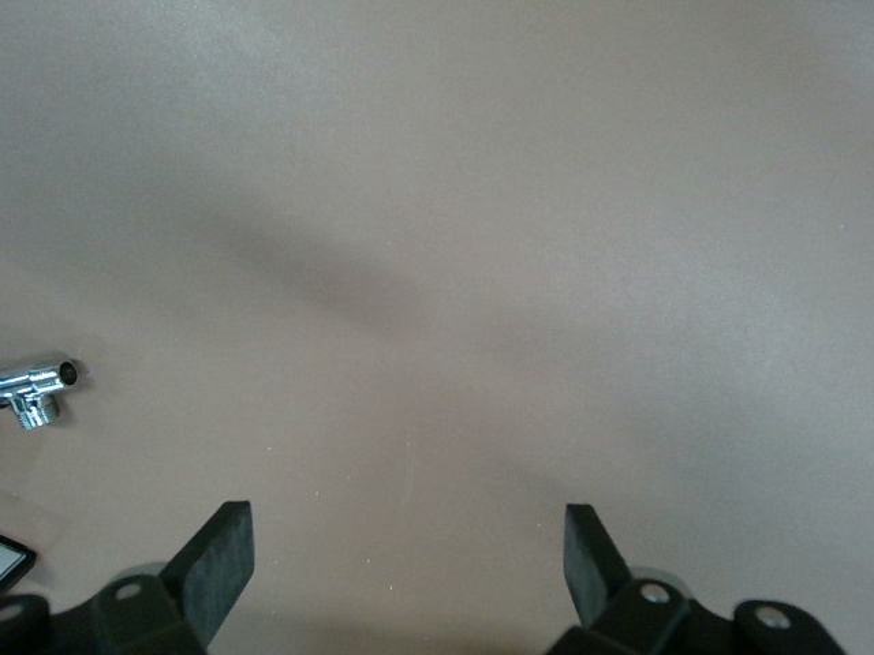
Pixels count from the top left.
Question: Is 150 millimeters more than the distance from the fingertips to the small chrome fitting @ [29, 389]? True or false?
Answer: false

